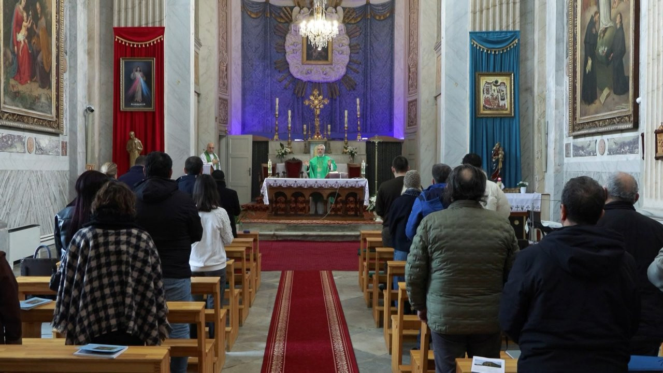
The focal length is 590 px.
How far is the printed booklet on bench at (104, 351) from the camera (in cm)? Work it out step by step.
Edge pixels: (77, 348), (124, 351)
Real span ≈ 21.2 cm
Span in the image = √((124 − 77)² + (351 − 348)²) = 47 px
Distance = focal length × real span / span in the image = 590 × 21.2 / 47 = 266.1 cm
